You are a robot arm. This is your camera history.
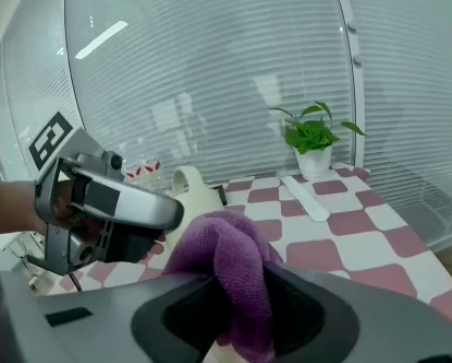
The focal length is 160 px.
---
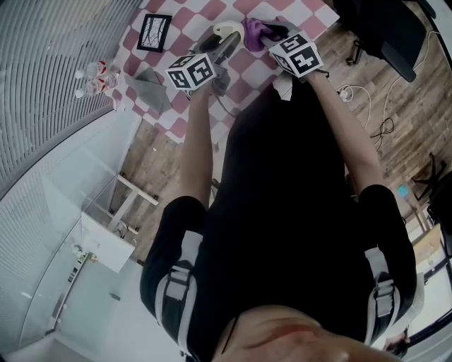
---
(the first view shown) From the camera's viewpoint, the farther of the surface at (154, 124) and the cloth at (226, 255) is the surface at (154, 124).
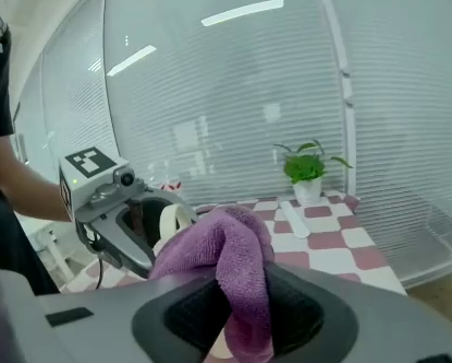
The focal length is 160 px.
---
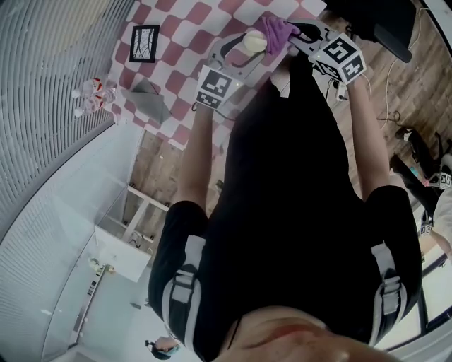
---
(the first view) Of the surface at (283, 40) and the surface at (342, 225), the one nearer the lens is the surface at (342, 225).
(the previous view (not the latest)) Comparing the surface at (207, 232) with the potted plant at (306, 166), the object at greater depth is the potted plant at (306, 166).
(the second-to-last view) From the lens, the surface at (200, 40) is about 563 mm away.
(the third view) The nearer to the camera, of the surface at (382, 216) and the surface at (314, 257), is the surface at (314, 257).
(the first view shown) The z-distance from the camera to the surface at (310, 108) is 406 mm.
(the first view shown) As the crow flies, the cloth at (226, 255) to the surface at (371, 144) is 648 mm.
